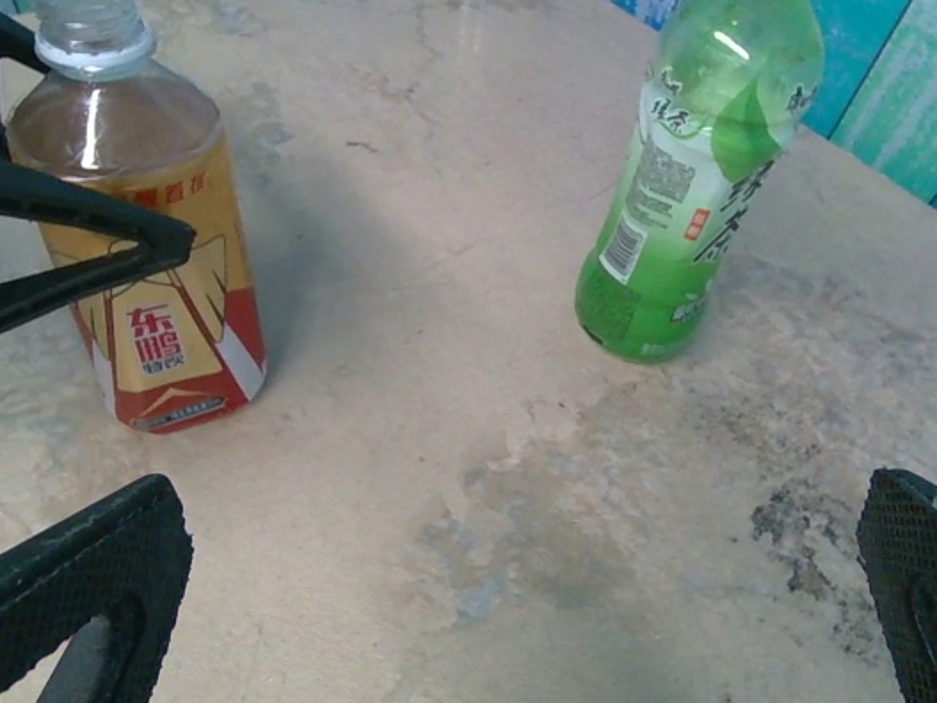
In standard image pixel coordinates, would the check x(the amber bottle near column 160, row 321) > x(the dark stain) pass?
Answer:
no
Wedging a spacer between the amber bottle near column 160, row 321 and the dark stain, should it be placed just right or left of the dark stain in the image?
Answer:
left
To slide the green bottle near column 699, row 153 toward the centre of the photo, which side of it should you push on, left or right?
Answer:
right
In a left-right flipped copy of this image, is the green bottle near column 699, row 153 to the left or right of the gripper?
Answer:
left
